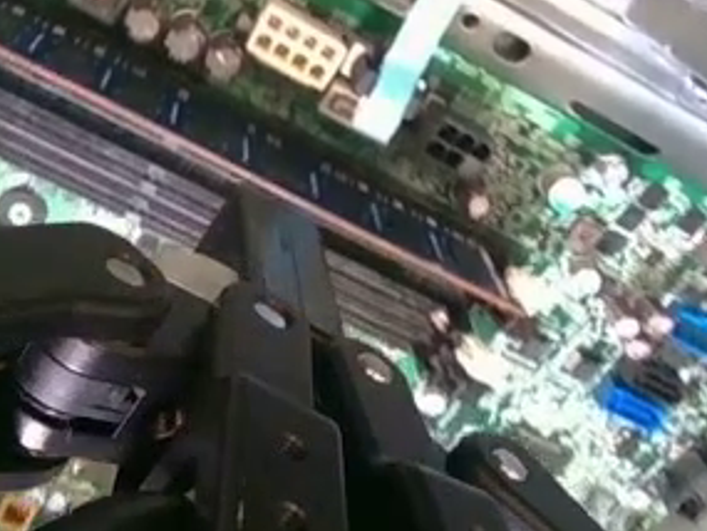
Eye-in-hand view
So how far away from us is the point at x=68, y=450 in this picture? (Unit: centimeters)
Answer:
It's about 10.5 cm away.
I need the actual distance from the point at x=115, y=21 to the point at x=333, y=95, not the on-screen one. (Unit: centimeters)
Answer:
It comes to 4.8 cm.
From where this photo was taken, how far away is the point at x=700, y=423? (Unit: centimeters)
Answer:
The camera is 27.0 cm from the point at x=700, y=423.
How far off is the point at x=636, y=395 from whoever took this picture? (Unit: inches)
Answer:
The depth is 10.0 in.
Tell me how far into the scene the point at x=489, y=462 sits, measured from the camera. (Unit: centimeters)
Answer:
I'd estimate 11.8 cm.
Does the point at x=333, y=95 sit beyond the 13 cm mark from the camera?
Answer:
Yep
